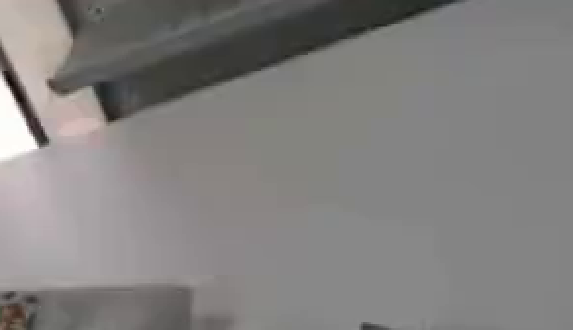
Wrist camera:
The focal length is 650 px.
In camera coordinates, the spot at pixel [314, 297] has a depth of 30.7 centimetres.
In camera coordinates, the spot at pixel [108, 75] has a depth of 113.7 centimetres.
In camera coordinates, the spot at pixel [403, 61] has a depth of 53.4 centimetres.
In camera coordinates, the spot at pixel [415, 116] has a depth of 44.3 centimetres.
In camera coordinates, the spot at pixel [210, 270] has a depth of 35.3 centimetres.
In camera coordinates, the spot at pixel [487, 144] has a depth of 38.5 centimetres.
